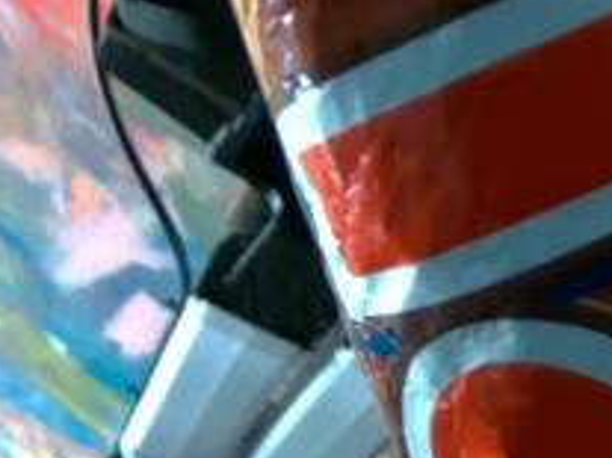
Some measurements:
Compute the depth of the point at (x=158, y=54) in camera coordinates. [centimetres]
The point at (x=158, y=54) sits about 34.7 cm away.
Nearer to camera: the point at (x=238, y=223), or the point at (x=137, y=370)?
The point at (x=238, y=223) is nearer the lens.
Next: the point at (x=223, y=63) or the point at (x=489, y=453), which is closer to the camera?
the point at (x=489, y=453)
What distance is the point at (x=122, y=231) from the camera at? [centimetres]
Its depth is about 129.5 cm.
